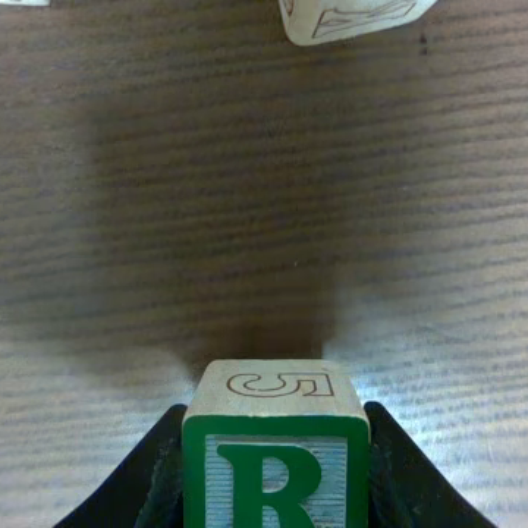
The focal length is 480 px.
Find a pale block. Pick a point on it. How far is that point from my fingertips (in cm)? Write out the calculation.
Where the fingertips would meet: pixel (261, 433), depth ≈ 9.5 cm
Pale block: pixel (277, 426), depth ≈ 7.5 cm
Forward = object depth - fingertip depth = 7.5 - 9.5 = -2.0 cm
Right of the fingertips ≈ 0.3 cm
Down from the fingertips ≈ -0.8 cm
Straight-line distance = sqrt(forward^2 + right^2 + down^2) = sqrt((-2.0)^2 + 0.3^2 + (-0.8)^2) = 2.2 cm
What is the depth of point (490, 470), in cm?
12.4
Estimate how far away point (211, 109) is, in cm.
10.6
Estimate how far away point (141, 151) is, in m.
0.107
